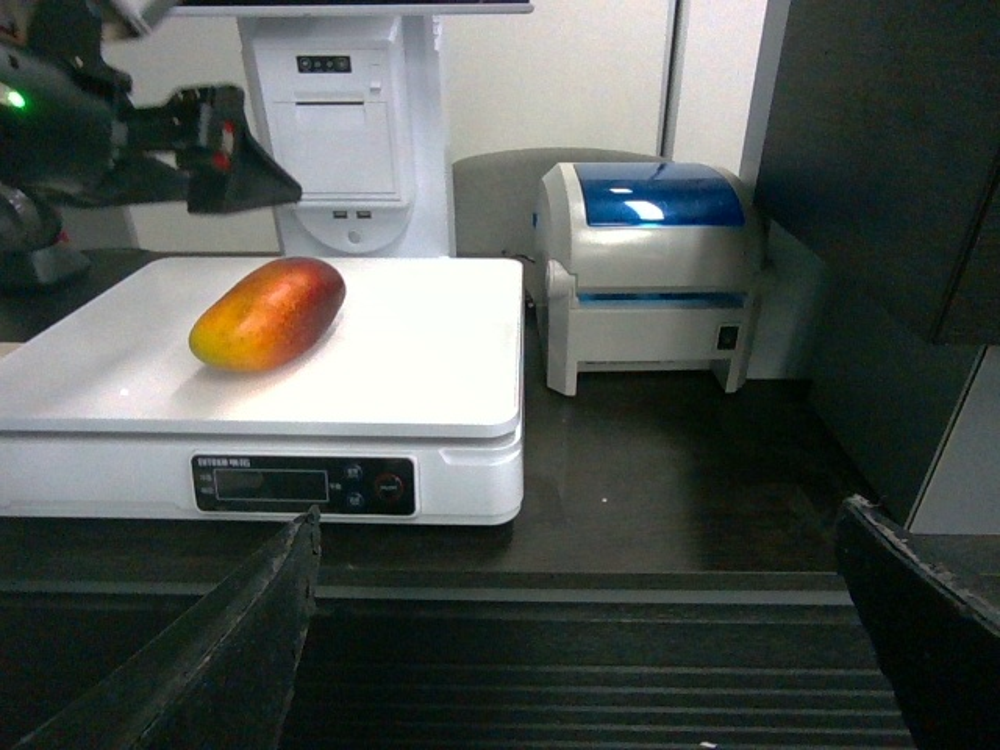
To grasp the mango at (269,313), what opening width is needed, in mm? 61 mm
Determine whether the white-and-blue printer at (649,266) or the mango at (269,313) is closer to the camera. the mango
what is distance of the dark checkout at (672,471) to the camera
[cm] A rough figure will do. 47 cm
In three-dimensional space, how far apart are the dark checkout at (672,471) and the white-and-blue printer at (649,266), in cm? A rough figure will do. 16 cm
